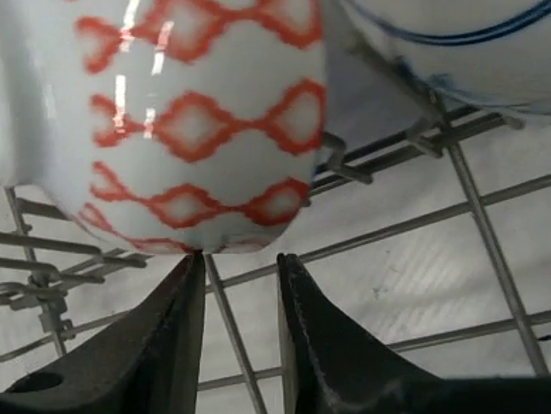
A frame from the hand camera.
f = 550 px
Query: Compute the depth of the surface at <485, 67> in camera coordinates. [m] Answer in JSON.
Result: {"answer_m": 0.095}
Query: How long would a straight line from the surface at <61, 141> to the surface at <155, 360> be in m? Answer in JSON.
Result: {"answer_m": 0.047}
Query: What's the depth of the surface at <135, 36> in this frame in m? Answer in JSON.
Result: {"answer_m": 0.094}
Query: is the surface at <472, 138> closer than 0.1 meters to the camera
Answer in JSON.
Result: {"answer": false}
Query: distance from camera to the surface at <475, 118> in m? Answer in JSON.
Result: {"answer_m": 0.187}
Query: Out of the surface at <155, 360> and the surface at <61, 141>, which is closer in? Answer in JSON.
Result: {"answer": "surface at <155, 360>"}
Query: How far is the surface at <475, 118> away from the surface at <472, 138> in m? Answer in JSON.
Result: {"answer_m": 0.012}
